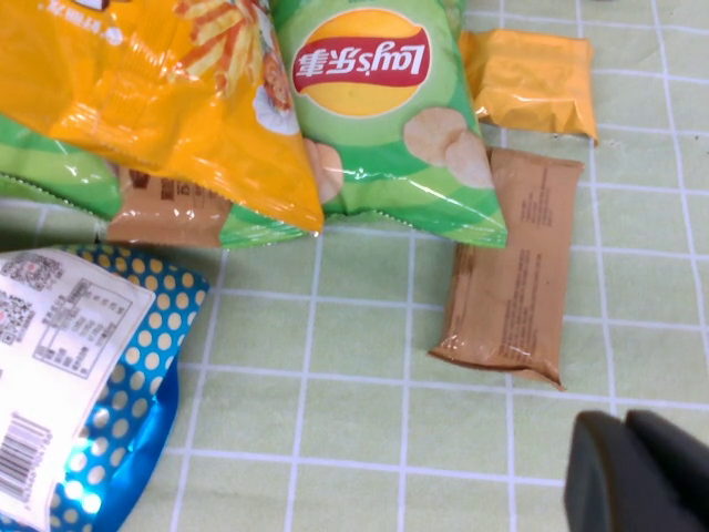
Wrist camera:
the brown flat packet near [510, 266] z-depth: 12.9 inches.
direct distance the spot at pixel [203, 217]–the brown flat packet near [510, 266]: 6.0 inches.
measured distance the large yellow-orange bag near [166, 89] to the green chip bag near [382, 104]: 4.2 inches.
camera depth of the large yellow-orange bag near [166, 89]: 10.3 inches.
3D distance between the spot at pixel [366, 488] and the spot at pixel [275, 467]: 1.6 inches.
